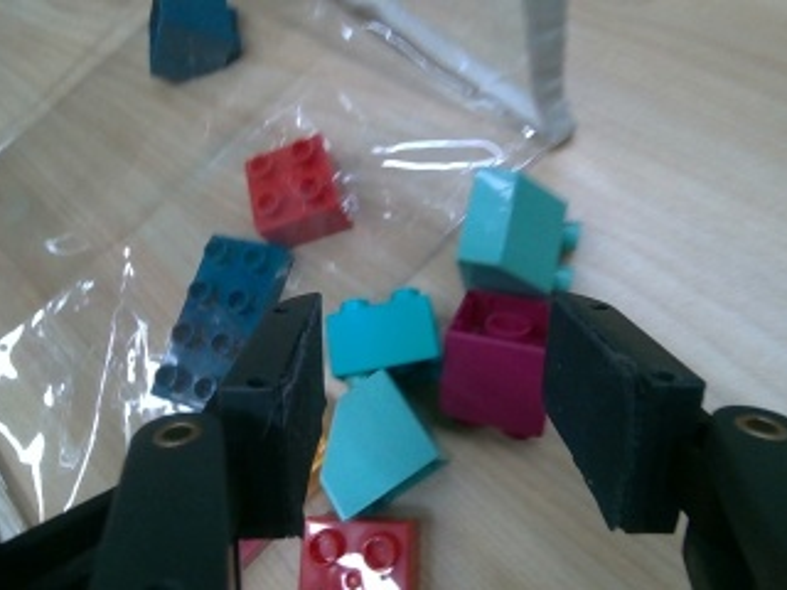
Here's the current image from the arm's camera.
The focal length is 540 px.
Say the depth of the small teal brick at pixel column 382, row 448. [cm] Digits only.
14.3

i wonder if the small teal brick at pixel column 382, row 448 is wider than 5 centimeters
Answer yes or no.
No

